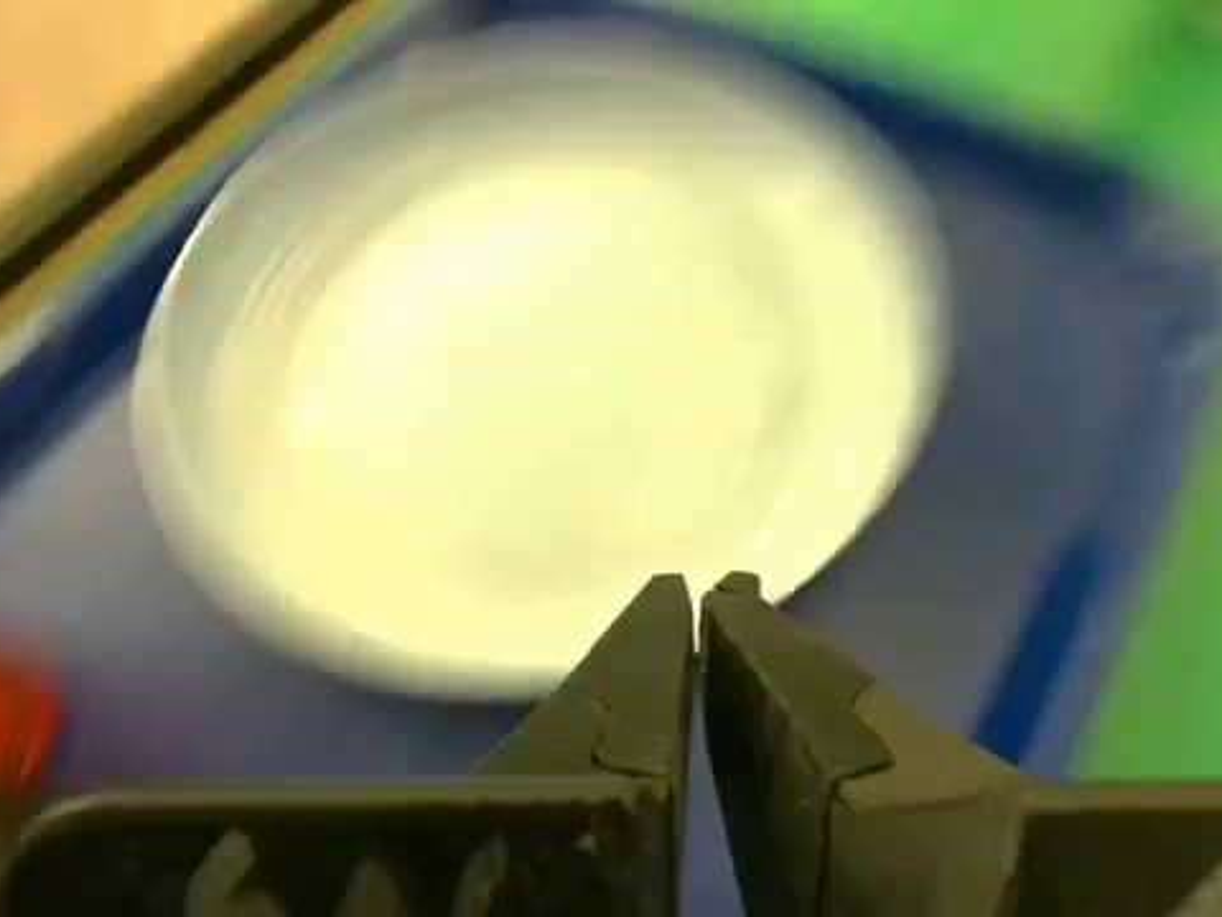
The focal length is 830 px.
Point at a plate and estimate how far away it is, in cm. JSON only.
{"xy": [540, 368], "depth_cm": 29.1}
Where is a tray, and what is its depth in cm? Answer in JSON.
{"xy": [971, 597], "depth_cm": 25.4}
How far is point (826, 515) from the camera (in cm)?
23.5
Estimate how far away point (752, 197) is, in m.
0.307
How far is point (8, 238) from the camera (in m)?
0.318
